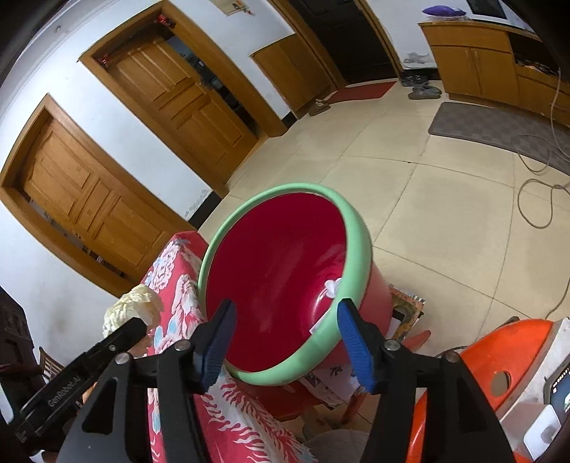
Prompt: Let me know the depth of the spot at pixel 325,135. I need it in centimetres.
Response: 151.5

Prompt: Depth to the spot at pixel 349,218, please. I need it in centimetres.
Response: 18.7

Prompt: Give me the depth of the spot at pixel 262,126. I need it in centimetres.
Response: 208.8

Prompt: If you measured from the camera, would the spot at pixel 164,367 or the spot at pixel 253,217 be closer?
Response: spot at pixel 164,367

